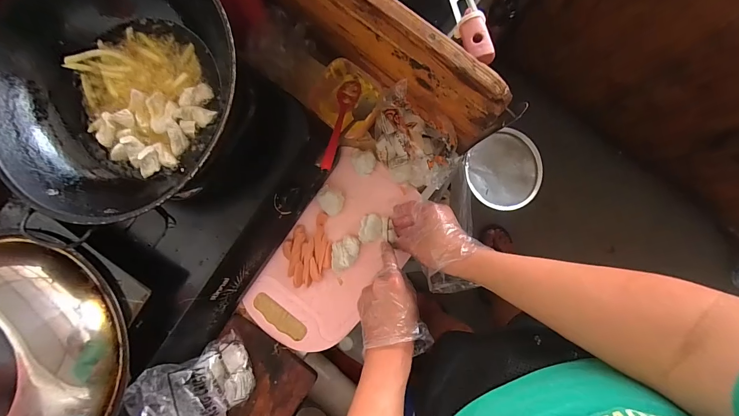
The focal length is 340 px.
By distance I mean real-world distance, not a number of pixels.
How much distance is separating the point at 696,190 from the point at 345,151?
43.40 inches

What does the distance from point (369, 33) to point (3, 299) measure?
564 millimetres

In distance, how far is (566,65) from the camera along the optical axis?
38.68 inches

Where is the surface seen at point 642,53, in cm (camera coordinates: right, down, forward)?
(65.4, -37.2, 81.9)

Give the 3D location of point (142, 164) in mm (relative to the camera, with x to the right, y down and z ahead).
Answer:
(-287, -55, 432)

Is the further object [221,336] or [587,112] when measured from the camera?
[587,112]

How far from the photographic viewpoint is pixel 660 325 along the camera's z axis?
0.889ft

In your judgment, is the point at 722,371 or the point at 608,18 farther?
the point at 608,18

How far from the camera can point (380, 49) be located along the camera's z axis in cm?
39.4

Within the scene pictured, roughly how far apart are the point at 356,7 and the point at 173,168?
29.8 centimetres

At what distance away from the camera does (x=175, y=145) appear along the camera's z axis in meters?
0.434

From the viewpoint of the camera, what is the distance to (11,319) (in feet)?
1.368

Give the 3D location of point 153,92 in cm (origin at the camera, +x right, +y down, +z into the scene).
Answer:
(-27.8, -14.9, 43.9)

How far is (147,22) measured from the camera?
44.7cm

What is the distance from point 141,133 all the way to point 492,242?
3.691ft

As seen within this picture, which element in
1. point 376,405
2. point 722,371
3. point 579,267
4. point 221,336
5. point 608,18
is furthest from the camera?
point 608,18

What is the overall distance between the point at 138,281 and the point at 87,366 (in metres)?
0.128

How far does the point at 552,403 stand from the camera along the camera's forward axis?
286 millimetres

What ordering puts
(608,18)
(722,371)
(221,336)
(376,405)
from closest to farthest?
(722,371) < (376,405) < (221,336) < (608,18)

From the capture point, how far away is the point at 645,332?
27.9 centimetres

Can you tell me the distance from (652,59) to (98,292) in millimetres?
1184

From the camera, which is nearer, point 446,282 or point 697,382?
point 697,382

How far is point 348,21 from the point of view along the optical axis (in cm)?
38.8
